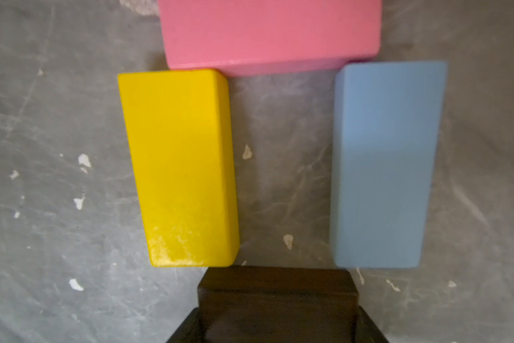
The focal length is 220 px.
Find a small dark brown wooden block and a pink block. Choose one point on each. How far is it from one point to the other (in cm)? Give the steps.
Small dark brown wooden block: at (276, 311), depth ≈ 8.1 cm
Pink block: at (240, 32), depth ≈ 6.3 cm
Difference in the image plane ≈ 8.3 cm
Depth difference = 8.1 − 6.3 = 1.8 cm
Straight-line distance = √(difference in the image plane² + depth difference²) = √(8.3² + 1.8²) = 8.5 cm
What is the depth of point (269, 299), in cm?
8.0
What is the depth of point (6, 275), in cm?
10.2
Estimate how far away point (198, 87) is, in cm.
6.7
